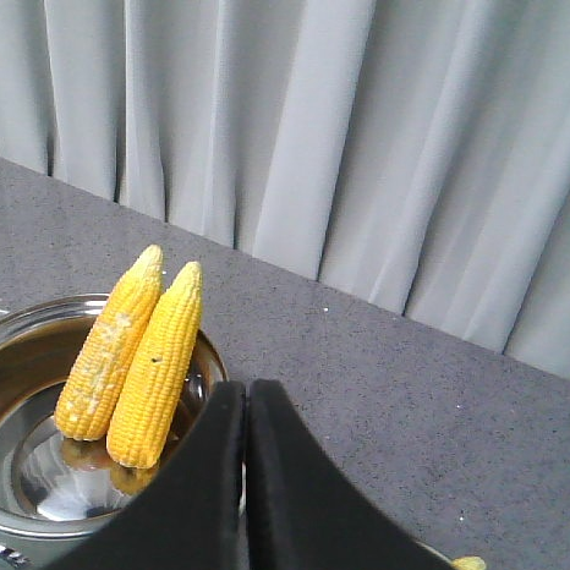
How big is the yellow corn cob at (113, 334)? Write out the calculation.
Physical size ≈ 17.7 cm
Edges: (73, 437), (148, 247)
Size in pixels = √((148 - 73)² + (437 - 247)²) = 204 px
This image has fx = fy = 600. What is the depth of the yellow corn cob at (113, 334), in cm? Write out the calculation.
Depth = focal length · physical size / size in pixels = 600 · 17.7 / 204 = 52.1 cm
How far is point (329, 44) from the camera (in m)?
0.641
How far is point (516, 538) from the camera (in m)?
0.561
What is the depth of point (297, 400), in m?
0.666
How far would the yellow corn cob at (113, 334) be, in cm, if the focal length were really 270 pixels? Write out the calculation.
Depth = focal length · physical size / size in pixels = 270 · 17.7 / 204 = 23.4 cm
